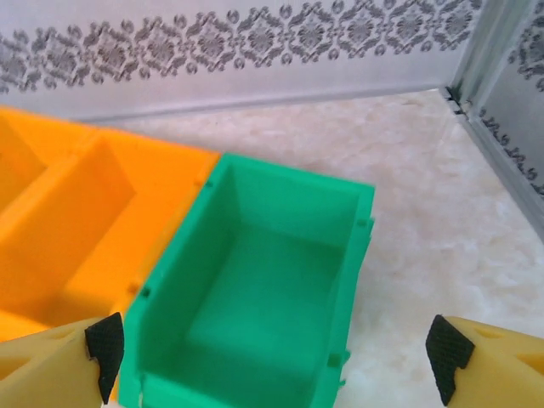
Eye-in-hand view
Question: What's the distance to pixel (382, 169) from the camera position (centimetres)? Just the number.
Answer: 35.4

Question: Distance from camera: which is greater, pixel (274, 70) or pixel (20, 348)?
Answer: pixel (274, 70)

Question: which of pixel (35, 95) and pixel (310, 323) does the camera see from farther away
Answer: pixel (35, 95)

